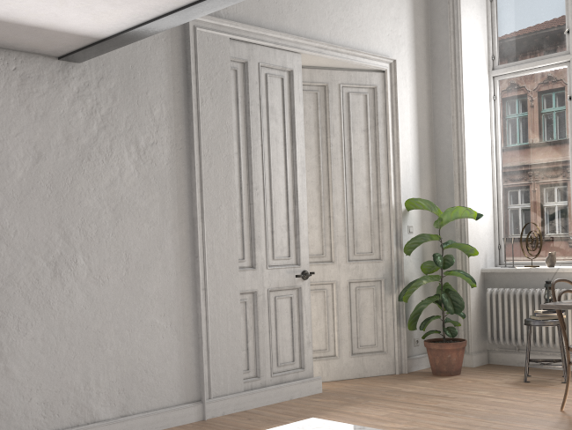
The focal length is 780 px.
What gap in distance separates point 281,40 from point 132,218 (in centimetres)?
203

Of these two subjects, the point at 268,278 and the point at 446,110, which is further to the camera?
the point at 446,110

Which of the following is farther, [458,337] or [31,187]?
[458,337]

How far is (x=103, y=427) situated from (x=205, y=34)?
9.43 feet

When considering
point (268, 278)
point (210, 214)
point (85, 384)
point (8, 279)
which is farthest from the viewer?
point (268, 278)

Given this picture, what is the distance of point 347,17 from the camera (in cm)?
695

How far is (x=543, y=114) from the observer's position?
7450mm

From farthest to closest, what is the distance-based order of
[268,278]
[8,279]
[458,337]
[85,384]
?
[458,337]
[268,278]
[85,384]
[8,279]

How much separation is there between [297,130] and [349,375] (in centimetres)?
227

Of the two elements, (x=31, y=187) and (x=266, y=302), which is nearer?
(x=31, y=187)

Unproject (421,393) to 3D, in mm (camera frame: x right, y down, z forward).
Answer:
(1092, 1439, 6203)

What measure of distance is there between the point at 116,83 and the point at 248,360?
7.44 ft

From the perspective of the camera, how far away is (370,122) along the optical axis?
724cm

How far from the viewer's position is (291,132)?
254 inches

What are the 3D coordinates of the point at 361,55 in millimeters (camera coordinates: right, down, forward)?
(671, -1408, 7024)

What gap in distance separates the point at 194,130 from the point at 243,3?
1.17 m

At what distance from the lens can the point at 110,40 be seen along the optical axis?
15.0 feet

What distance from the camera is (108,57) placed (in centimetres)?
526

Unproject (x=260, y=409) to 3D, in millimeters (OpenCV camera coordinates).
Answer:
(-198, 1475, 5865)

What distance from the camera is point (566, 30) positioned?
7.28 meters

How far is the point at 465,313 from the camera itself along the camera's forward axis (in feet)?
24.5

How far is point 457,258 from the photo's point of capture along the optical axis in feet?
24.6

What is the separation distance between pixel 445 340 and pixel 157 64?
3624 millimetres
